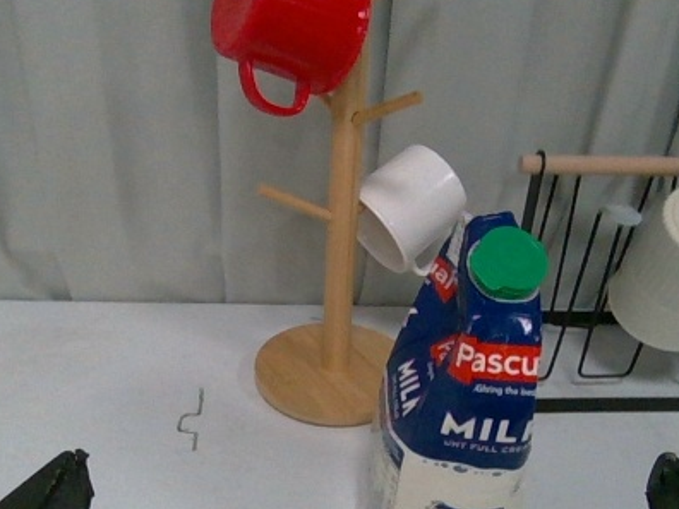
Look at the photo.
would the green cap be more than 20 mm across
Return a boolean.
Answer:
true
depth check: the green cap vs the cup at pixel (x=414, y=199), which is farther
Answer:
the cup
